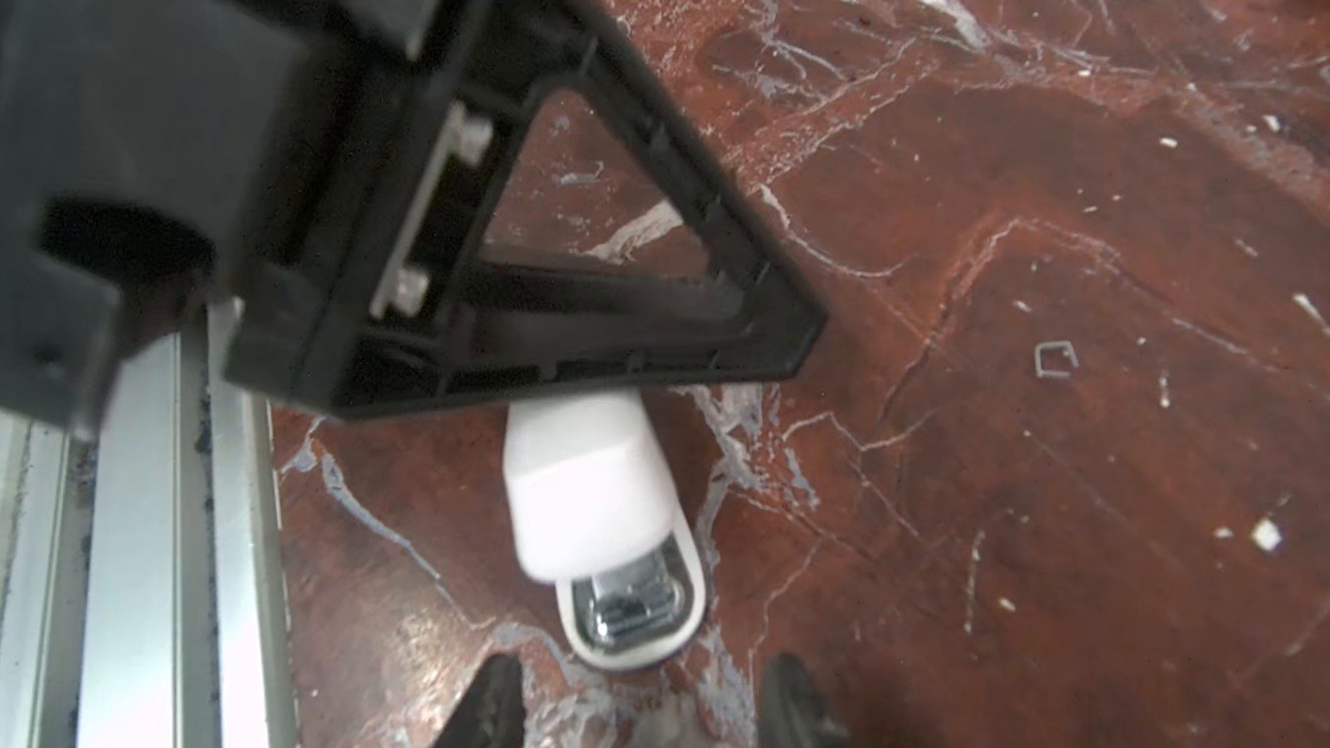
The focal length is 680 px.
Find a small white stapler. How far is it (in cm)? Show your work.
Pixel: (594, 509)
Endpoints: (517, 558), (680, 501)
Size in the image = √((680 - 517)² + (558 - 501)²) = 173 px
Physical size ≈ 2.9 cm
Distance = focal length · physical size / size in the image = 680 · 2.9 / 173 = 11.4 cm
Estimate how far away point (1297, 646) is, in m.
0.11
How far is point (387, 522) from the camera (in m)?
0.15
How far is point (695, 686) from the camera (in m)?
0.12
